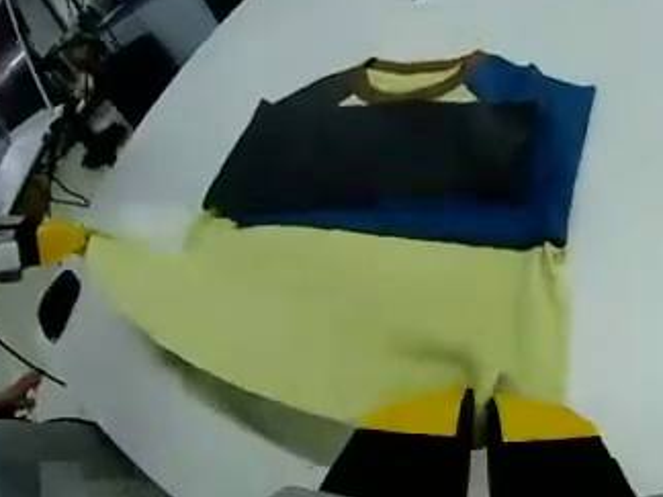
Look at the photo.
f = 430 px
Compare the depth of the surface at (x=109, y=146) and the surface at (x=545, y=133); which is closer to the camera? Tell me briefly.
The closer one is the surface at (x=545, y=133).

What's the additional depth of the surface at (x=144, y=46) compared with the surface at (x=383, y=226) in cm? Tell me briefly.
194.9 centimetres behind.

From the viewpoint of this shot, is the surface at (x=115, y=270) under 61 centimetres away? Yes or no?
yes

What's the camera depth reading for the surface at (x=340, y=203) in cm? Tell me briefly.
The surface at (x=340, y=203) sits about 34.2 centimetres away.

